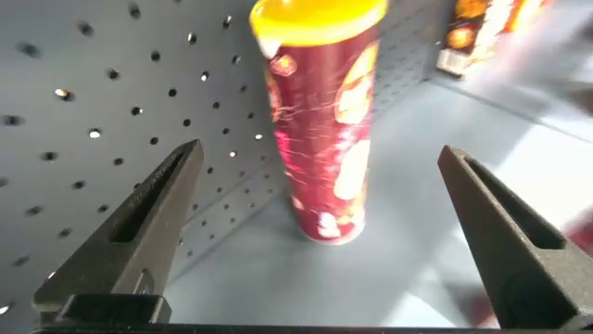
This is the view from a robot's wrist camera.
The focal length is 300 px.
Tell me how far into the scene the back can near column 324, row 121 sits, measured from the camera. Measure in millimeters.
The back can near column 324, row 121 sits about 193 millimeters away.

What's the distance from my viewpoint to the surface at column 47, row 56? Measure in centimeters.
It's roughly 14.6 centimeters from the lens.

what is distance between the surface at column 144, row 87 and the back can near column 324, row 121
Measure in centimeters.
Around 11.4 centimeters.

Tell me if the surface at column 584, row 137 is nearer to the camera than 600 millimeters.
yes

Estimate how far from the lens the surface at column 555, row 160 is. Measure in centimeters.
35.3 centimeters.

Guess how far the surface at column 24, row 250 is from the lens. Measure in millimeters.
I'd say 182 millimeters.

